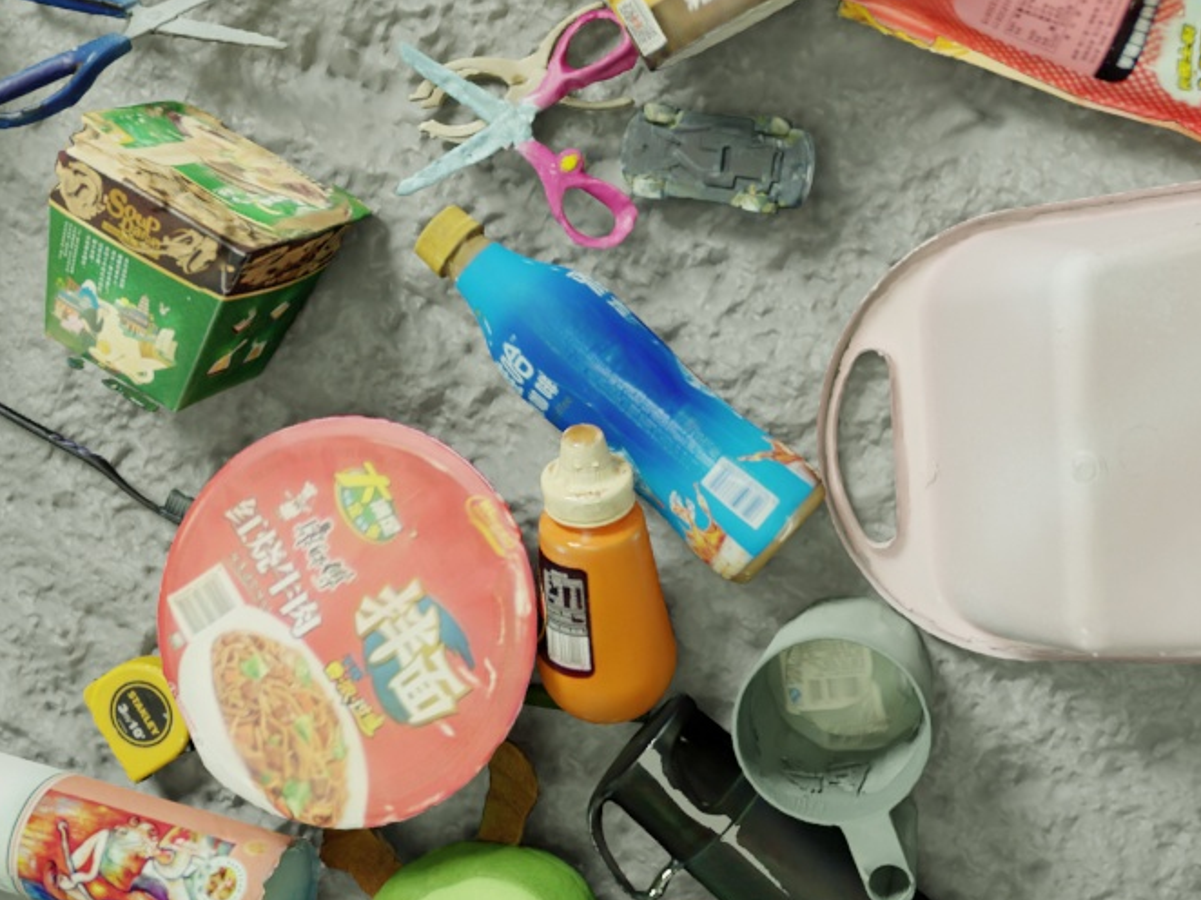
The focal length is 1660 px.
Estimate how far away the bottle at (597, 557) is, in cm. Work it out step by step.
Edge pixels: (594, 426), (601, 725)
Physical span ≈ 13.6 cm
Span in the image = sqrt((601 - 594)^2 + (725 - 426)^2) = 299 px
Distance from the camera = focal length * physical span / span in the image = 1660 * 13.6 / 299 = 75.5 cm
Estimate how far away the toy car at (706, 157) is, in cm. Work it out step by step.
Edge pixels: (621, 146), (815, 168)
Physical span ≈ 8.8 cm
Span in the image = sqrt((815 - 621)^2 + (168 - 146)^2) = 195 px
Distance from the camera = focal length * physical span / span in the image = 1660 * 8.8 / 195 = 74.9 cm
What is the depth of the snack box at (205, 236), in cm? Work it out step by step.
Edge pixels: (263, 146), (107, 384)
Physical span ≈ 13.4 cm
Span in the image = sqrt((263 - 107)^2 + (384 - 146)^2) = 285 px
Distance from the camera = focal length * physical span / span in the image = 1660 * 13.4 / 285 = 78.0 cm
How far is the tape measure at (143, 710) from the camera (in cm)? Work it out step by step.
Edge pixels: (114, 667), (170, 763)
Physical span ≈ 5.8 cm
Span in the image = sqrt((170 - 114)^2 + (763 - 667)^2) = 111 px
Distance from the camera = focal length * physical span / span in the image = 1660 * 5.8 / 111 = 86.7 cm
